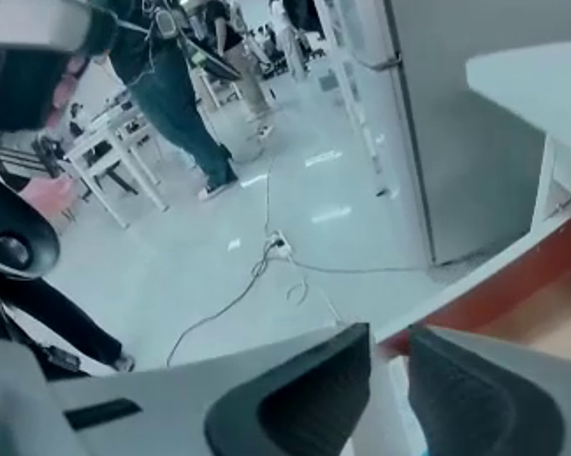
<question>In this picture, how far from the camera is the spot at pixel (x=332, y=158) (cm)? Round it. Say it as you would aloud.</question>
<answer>one hundred sixty-six centimetres</answer>
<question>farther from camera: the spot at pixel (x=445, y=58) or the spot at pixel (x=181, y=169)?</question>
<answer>the spot at pixel (x=181, y=169)</answer>
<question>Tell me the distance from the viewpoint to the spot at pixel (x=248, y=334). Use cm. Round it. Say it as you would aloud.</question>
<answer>one hundred three centimetres</answer>
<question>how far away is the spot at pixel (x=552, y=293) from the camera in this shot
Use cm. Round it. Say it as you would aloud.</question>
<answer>eighteen centimetres</answer>
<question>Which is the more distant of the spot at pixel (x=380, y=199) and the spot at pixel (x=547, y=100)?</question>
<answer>the spot at pixel (x=380, y=199)</answer>
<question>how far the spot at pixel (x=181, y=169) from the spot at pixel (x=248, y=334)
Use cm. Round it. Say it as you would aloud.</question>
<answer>two hundred twenty-eight centimetres</answer>
